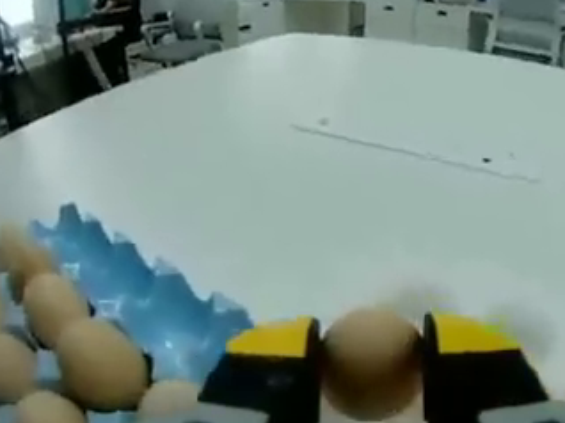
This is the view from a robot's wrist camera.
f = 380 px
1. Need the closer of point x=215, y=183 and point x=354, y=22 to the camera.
Point x=215, y=183, by the look of it.
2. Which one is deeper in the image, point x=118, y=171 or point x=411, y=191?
Looks like point x=118, y=171.
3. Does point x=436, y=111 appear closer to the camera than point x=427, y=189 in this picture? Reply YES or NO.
NO
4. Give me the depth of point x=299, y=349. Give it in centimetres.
Close to 9.2 cm.
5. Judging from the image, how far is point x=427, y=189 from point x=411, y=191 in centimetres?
1.5 cm or so.
